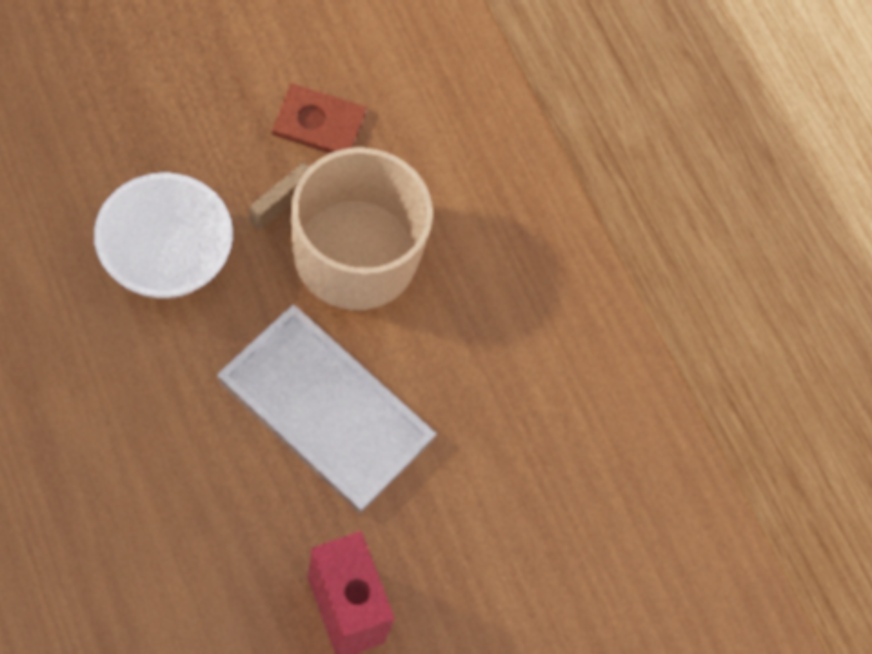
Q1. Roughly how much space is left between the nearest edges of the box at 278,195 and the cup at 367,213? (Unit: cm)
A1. 1.4 centimeters

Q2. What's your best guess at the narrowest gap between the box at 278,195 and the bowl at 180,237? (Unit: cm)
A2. 2.4 centimeters

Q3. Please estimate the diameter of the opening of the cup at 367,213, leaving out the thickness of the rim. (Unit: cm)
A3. 9.2 centimeters

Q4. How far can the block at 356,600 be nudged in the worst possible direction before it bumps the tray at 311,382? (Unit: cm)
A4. 3.3 centimeters

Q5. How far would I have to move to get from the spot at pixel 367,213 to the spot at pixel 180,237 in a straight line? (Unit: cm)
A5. 14.2 centimeters

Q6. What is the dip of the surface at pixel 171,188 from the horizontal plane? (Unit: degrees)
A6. 69 deg

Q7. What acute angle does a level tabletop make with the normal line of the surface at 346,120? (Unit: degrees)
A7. 90 deg

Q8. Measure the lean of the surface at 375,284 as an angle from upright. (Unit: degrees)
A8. 2 deg

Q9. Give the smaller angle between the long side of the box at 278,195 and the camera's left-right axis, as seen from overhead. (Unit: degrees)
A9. 46 deg

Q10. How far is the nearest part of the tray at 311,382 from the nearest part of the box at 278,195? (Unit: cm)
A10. 7.0 centimeters

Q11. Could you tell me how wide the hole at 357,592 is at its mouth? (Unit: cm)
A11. 1.7 centimeters

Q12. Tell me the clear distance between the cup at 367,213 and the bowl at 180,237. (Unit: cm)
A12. 4.3 centimeters

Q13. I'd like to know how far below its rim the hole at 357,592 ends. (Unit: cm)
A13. 1.7 centimeters

